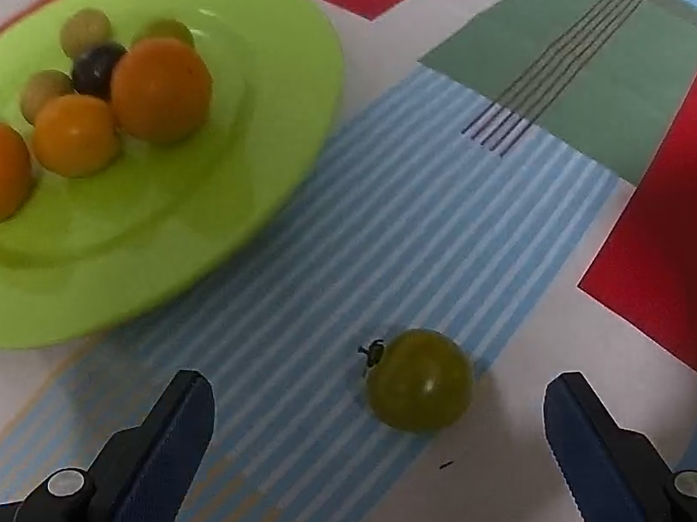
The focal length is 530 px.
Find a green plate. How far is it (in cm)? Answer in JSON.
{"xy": [111, 244], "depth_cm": 16.5}
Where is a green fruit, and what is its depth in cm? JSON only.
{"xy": [420, 379], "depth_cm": 12.7}
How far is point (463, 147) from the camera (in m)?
0.198
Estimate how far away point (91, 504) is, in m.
0.066
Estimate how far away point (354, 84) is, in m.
0.217
